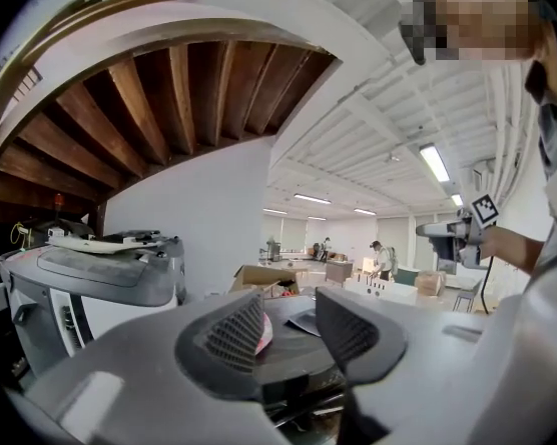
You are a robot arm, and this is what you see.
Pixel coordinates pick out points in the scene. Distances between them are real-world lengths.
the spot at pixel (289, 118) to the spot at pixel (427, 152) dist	161.5 cm.
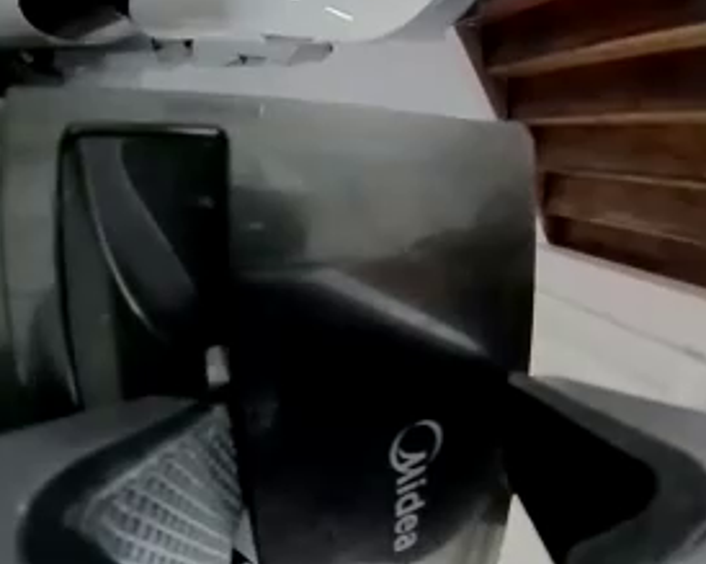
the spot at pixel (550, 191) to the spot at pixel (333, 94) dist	122.4 cm.
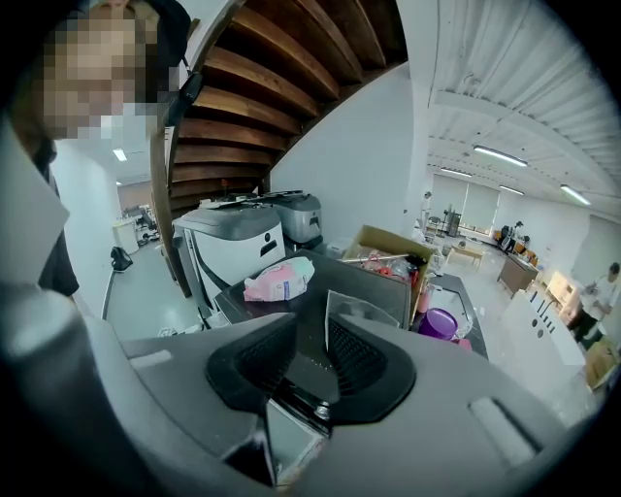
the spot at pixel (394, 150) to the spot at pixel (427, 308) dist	127.0 cm.
